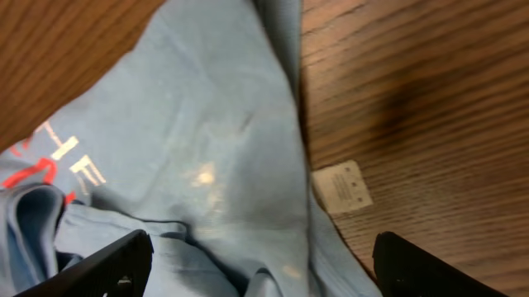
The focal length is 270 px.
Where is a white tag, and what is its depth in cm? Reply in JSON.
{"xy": [342, 190], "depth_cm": 14.2}
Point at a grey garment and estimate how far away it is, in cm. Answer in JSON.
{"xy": [183, 153], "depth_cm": 16.0}
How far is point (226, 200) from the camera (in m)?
0.161
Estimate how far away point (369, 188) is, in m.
0.137
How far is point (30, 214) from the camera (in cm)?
19.7
